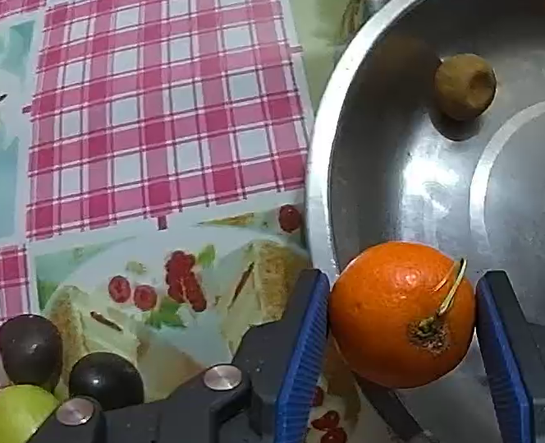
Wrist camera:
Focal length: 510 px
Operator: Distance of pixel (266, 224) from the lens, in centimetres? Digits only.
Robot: 18.0
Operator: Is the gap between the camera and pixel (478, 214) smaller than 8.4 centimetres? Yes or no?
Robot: no
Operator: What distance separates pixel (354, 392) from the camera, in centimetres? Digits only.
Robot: 16.0
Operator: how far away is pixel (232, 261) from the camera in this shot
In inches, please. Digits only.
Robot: 7.0
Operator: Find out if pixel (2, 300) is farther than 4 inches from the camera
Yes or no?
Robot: yes
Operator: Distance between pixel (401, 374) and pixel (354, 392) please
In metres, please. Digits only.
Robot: 0.060
